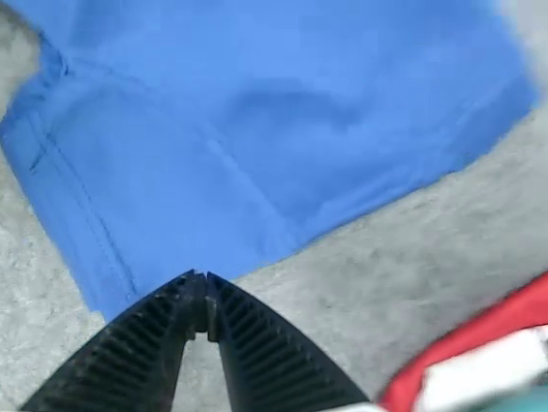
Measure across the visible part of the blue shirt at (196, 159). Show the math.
Physical span ≈ 22.0 cm
Edge pixels: (7, 159), (474, 159)
Span in pixels = 474 - 7 = 467 px
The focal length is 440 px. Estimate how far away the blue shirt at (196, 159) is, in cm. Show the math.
Distance from the camera = focal length * physical span / span in pixels = 440 * 22.0 / 467 = 20.7 cm
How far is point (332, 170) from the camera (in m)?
0.210
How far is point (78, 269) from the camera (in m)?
0.223
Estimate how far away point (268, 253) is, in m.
0.224
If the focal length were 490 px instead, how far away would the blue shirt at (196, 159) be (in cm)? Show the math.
Distance from the camera = focal length * physical span / span in pixels = 490 * 22.0 / 467 = 23.1 cm
